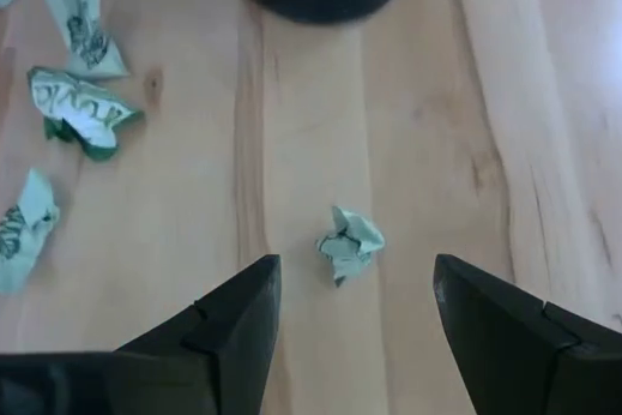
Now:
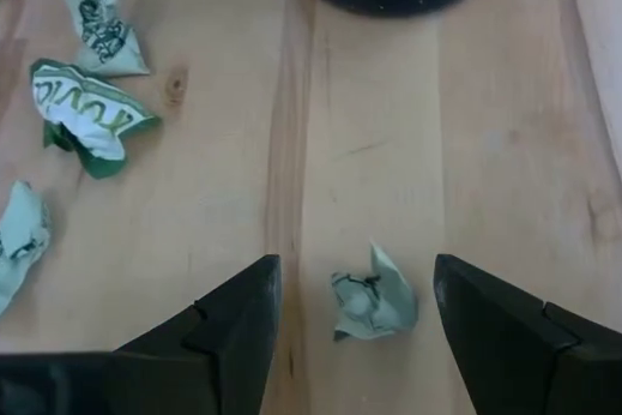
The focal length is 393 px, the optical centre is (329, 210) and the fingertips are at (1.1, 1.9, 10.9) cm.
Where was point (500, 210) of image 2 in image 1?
[409, 169]
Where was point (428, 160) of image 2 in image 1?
[356, 134]
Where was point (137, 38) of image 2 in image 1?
[117, 47]
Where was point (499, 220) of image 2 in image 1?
[408, 177]
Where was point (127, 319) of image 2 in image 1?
[132, 275]
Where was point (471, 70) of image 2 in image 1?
[386, 65]
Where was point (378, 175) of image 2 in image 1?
[319, 148]
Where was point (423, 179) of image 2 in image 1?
[353, 149]
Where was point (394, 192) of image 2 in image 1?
[333, 160]
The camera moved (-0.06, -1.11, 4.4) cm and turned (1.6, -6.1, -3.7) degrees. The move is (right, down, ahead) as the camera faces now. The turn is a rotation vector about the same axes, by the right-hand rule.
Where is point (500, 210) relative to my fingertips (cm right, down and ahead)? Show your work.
Same point in image 1: (409, 169)
Lens distortion: small
With the camera's turn undone = (409, 169) rotated by (-1.6, 6.1, 3.7) degrees = (456, 186)
Shift in x = 456 − 500 = -44 px
Pixels from centre = 456 − 329 = 127 px
Depth = (focal length × move right − pixels from centre × move ahead) / shift = (393 × (-0.06) − 127 × 4.4) / (-44) = (-23.58 − 558.8) / (-44) = -582.38 / (-44) = 13.2 cm
Right of the camera = (x − centre x) × depth / focal length = (500 − 329) × 13.2 / 393 = 5.7 cm
Down from the camera = (y − centre y) × depth / focal length = (210 − 210) × 13.2 / 393 = 0.0 cm
Offset = (right, down, depth) − fingertips = (5.7, 0.0, 13.2) − (1.1, 1.9, 10.9) = (4.6, -1.9, 2.3) cm
Is that point where the fingertips would close? no
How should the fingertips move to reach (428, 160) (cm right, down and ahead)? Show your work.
Same point in image 1: (356, 134)
Lens distortion: small
With the camera's turn undone = (356, 134) rotated by (-1.6, 6.1, 3.7) degrees = (403, 148)
Shift in x = 403 − 428 = -25 px
Pixels from centre = 403 − 329 = 74 px
Depth = (focal length × move right − pixels from centre × move ahead) / shift = (393 × (-0.06) − 74 × 4.4) / (-25) = (-23.58 − 325.6) / (-25) = -349.18 / (-25) = 14.0 cm
Right of the camera = (x − centre x) × depth / focal length = (428 − 329) × 14.0 / 393 = 3.5 cm
Down from the camera = (y − centre y) × depth / focal length = (160 − 210) × 14.0 / 393 = -1.8 cm
Offset = (right, down, depth) − fingertips = (3.5, -1.8, 14.0) − (1.1, 1.9, 10.9) = (2.4, -3.7, 3.1) cm
Is that point where the fingertips would close? no
